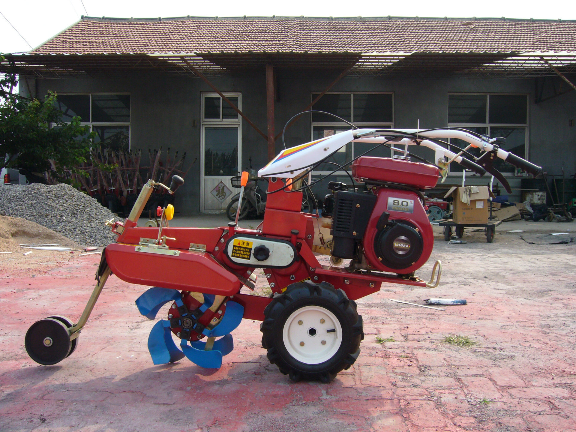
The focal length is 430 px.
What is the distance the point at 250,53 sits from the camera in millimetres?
10539

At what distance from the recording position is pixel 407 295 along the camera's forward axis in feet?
17.0

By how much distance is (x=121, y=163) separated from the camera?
13023mm

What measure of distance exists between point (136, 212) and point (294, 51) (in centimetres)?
862

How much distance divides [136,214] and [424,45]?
12.7 metres

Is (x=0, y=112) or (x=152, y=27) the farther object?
(x=152, y=27)

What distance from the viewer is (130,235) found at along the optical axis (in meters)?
2.96

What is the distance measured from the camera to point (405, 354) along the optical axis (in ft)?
10.9

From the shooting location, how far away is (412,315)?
438 cm

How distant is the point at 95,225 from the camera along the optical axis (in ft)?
30.1

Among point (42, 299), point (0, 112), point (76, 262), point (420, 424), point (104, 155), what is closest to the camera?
point (420, 424)

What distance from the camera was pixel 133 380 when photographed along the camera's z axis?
2.91 m

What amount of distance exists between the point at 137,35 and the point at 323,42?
6.34 meters

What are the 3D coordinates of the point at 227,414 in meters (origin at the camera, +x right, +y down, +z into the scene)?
(-0.34, 1.12, 2.45)

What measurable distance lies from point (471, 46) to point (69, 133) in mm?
11643

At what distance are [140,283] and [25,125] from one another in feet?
31.2

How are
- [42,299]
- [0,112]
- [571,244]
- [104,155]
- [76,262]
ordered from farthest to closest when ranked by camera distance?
[104,155] > [0,112] > [571,244] > [76,262] > [42,299]

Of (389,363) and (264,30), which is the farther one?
(264,30)

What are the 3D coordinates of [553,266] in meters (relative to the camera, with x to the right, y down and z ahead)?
(4.06, 0.77, 6.63)

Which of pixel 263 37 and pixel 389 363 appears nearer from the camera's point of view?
pixel 389 363

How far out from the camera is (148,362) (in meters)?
3.20

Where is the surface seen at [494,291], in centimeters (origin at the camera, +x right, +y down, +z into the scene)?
(249, 91, 525)

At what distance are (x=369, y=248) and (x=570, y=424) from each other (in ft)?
4.73
